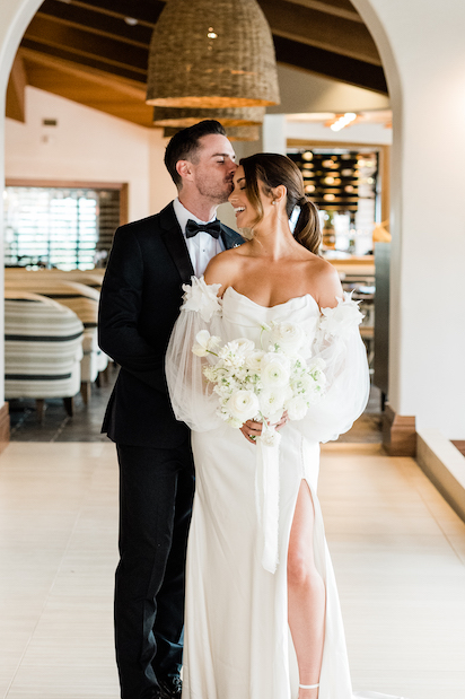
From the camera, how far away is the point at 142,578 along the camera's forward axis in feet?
10.4

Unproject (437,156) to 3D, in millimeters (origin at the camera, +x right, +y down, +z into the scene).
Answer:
(1191, -1122, 6943)

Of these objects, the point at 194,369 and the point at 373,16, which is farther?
the point at 373,16

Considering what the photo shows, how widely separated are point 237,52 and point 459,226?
1.63 meters

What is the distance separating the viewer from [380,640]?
3.93 meters

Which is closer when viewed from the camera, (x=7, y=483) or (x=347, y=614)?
(x=347, y=614)

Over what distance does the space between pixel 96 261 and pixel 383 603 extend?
1567 centimetres

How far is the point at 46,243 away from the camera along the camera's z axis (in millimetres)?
19593

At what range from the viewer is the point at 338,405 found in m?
2.99

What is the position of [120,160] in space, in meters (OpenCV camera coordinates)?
(-1.80, -3.02, 19.27)

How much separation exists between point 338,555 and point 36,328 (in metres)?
4.23

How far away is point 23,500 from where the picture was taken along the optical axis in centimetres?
594

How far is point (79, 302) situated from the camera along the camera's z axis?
10.6 metres

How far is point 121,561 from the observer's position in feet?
10.6

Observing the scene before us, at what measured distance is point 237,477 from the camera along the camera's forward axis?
3029mm

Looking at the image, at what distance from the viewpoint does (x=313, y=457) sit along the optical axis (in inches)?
122

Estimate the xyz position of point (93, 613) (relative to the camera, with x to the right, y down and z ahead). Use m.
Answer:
(-0.48, 0.92, 4.22)

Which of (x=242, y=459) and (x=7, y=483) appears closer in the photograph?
(x=242, y=459)

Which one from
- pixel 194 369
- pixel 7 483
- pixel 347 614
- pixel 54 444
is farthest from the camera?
pixel 54 444

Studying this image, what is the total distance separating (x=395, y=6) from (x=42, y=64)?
1191cm

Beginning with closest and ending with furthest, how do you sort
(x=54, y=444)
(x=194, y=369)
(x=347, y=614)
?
(x=194, y=369) < (x=347, y=614) < (x=54, y=444)

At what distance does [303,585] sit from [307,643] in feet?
0.48

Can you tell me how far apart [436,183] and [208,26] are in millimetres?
1587
